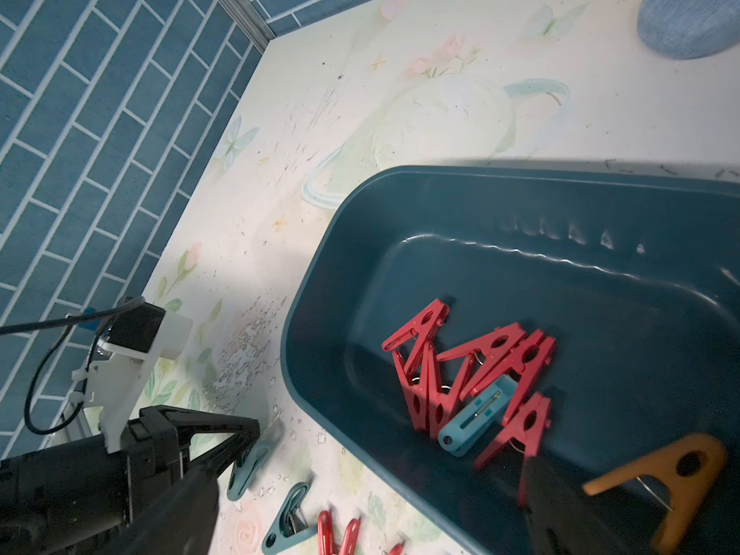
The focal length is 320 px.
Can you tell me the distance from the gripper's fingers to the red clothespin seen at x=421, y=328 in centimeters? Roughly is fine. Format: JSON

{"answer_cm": 15}

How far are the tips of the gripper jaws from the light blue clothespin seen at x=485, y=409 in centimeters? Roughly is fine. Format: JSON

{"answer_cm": 12}

